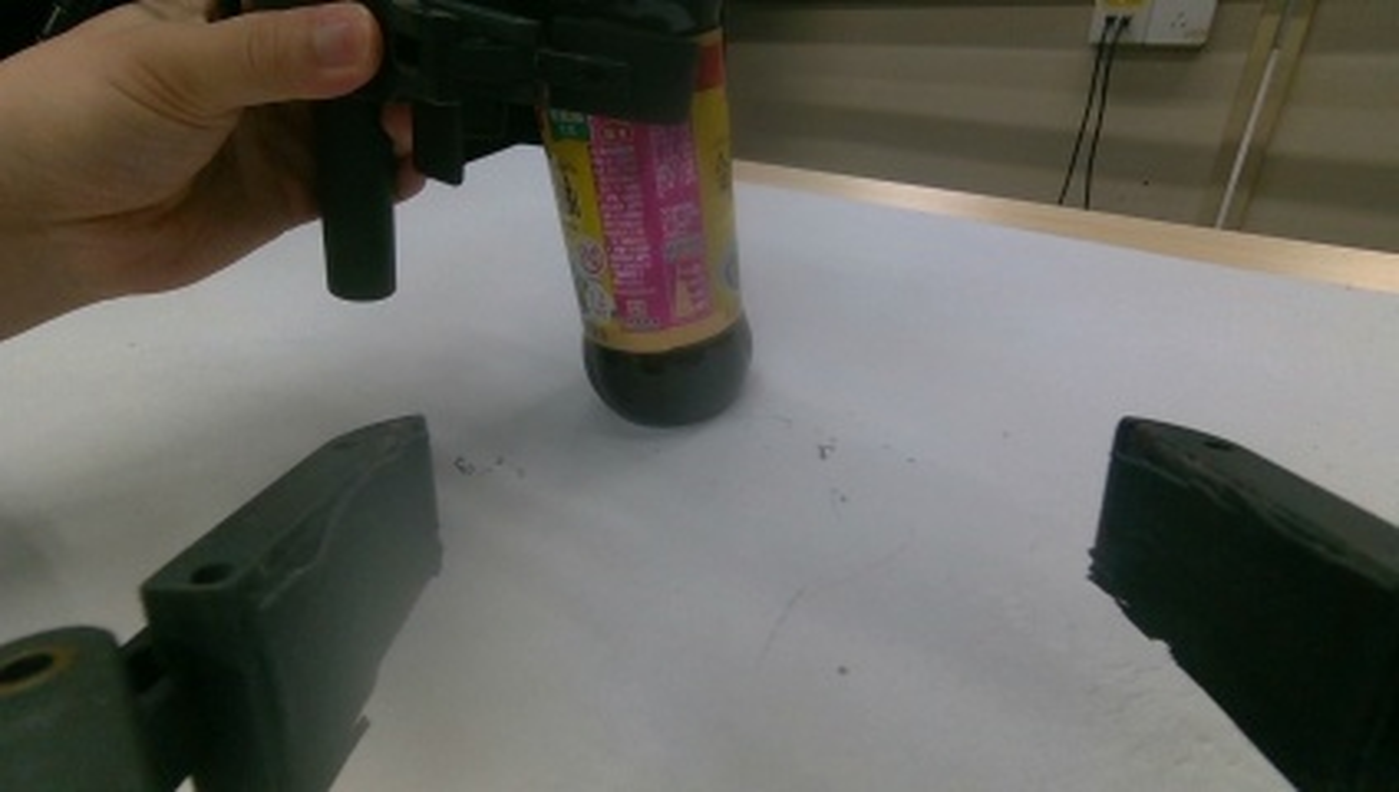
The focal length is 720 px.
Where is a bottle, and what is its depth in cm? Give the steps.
Location: (645, 173)
Endpoints: (563, 220), (731, 205)
Size in pixels = √((731 − 563)² + (220 − 205)²) = 169 px
Physical size ≈ 5.5 cm
Distance from the camera = focal length × physical size ÷ size in pixels = 720 × 5.5 ÷ 169 = 23.4 cm
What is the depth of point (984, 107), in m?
1.379
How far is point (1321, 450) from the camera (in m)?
0.227
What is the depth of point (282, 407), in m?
0.307
